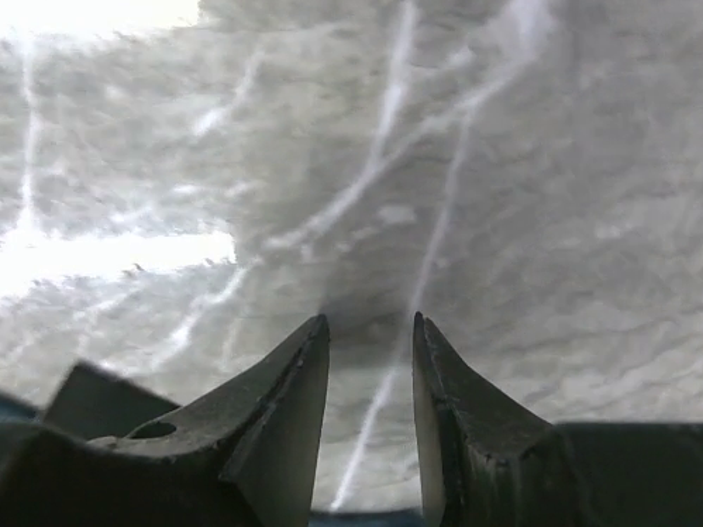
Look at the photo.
camera range to the spot at pixel (57, 293) - 143 millimetres
camera range to the spot at pixel (81, 299) - 144 millimetres
camera range to the spot at pixel (265, 478) - 84 millimetres
camera range to the spot at pixel (564, 337) - 159 millimetres
camera range to the spot at pixel (343, 82) - 127 millimetres
camera range to the spot at pixel (381, 334) - 154 millimetres
the spot at pixel (507, 82) z distance from camera - 129 millimetres
